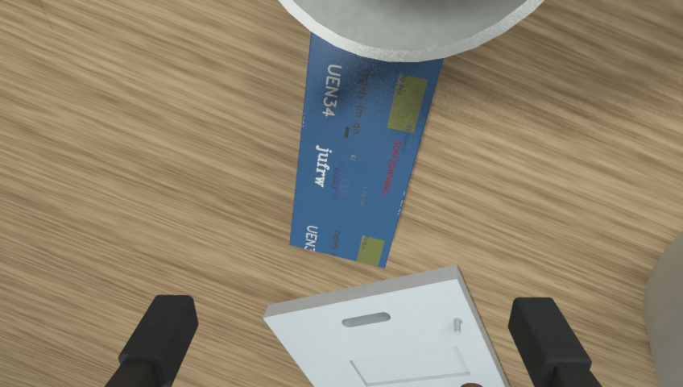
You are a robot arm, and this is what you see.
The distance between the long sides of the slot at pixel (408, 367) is 3 cm.
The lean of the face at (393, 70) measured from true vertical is 90 degrees.
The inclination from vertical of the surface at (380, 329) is 90 degrees.
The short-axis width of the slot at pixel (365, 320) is 1 cm.
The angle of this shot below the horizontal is 55 degrees.
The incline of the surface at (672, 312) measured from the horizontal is 80 degrees.
